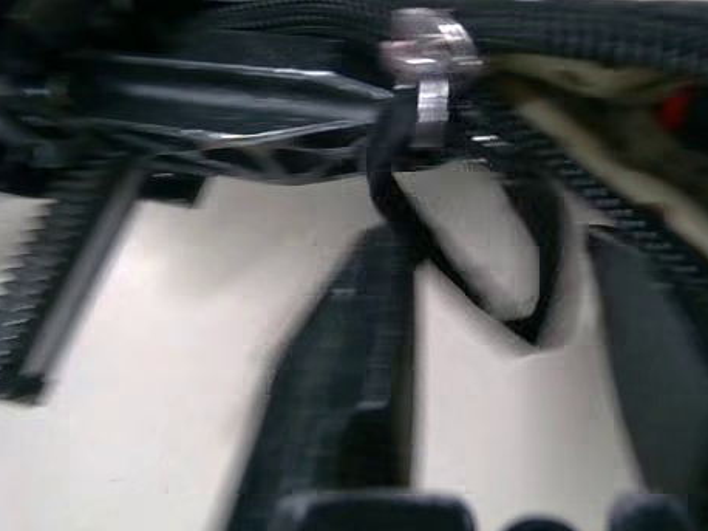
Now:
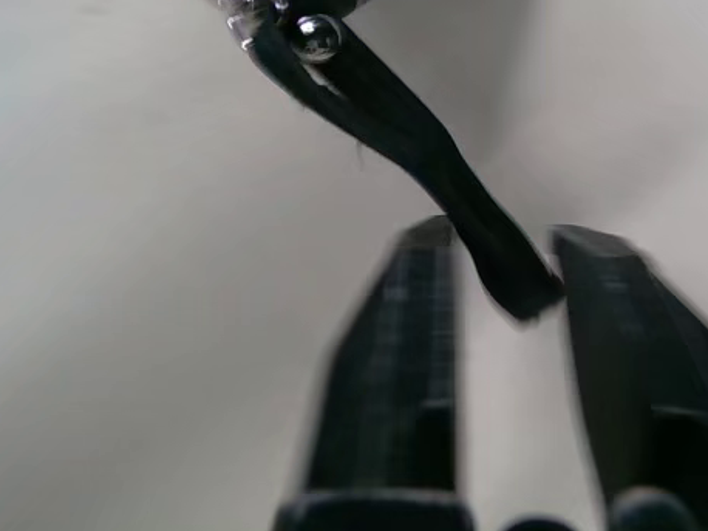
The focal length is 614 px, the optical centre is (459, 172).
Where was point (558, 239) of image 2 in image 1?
on the gripper
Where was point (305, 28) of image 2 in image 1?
moved
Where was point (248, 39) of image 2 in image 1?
moved
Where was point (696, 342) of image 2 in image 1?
on the gripper
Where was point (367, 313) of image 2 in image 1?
on the gripper
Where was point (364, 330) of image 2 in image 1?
on the gripper
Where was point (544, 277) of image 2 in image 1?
on the gripper
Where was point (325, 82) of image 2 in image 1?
on the gripper
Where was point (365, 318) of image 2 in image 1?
on the gripper
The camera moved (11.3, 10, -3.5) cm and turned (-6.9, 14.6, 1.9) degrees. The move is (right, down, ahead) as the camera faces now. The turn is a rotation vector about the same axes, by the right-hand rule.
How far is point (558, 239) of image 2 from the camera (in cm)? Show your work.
Same point in image 1: it moves with the camera, so can't triangulate
Estimated depth: about 9.7 cm
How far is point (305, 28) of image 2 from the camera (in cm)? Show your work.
Same point in image 1: it moved, so can't triangulate
Estimated depth: about 9.1 cm
